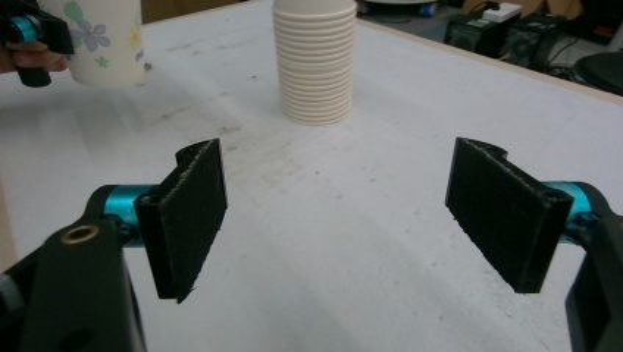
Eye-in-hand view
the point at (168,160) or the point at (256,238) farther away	the point at (168,160)
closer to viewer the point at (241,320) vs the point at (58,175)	the point at (241,320)
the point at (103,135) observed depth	31 cm
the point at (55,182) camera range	26 cm
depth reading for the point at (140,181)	26 cm
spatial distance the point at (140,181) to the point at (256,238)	12 cm
